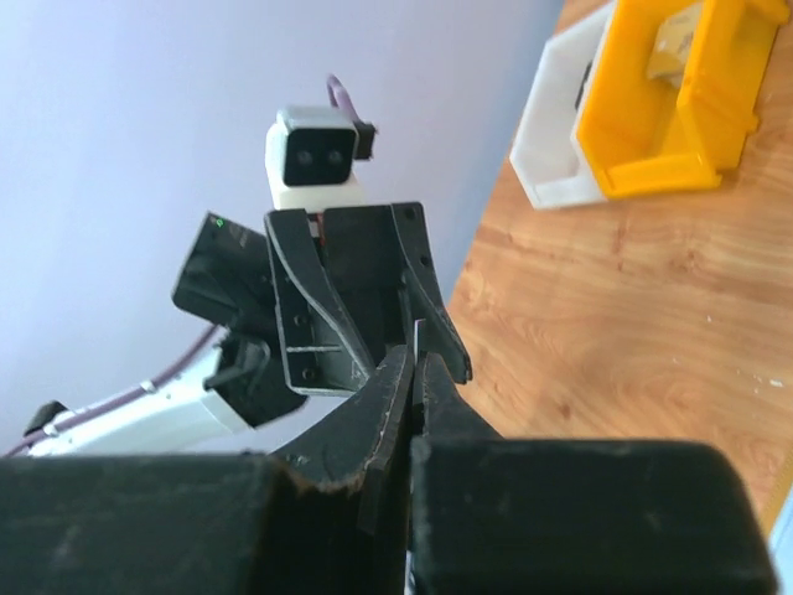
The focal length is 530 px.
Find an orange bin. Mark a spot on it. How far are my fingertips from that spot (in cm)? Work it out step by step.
Where the fingertips would meet: pixel (416, 359), depth ≈ 14.9 cm
Orange bin: pixel (661, 135), depth ≈ 48.7 cm
Forward = object depth - fingertip depth = 48.7 - 14.9 = 33.8 cm
Right of the fingertips ≈ 21.1 cm
Down from the fingertips ≈ -16.4 cm
Straight-line distance = √(forward² + right² + down²) = √(33.8² + 21.1² + (-16.4)²) = 43.1 cm
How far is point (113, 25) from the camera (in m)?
0.658
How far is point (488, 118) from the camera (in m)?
0.826
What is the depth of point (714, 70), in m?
0.374
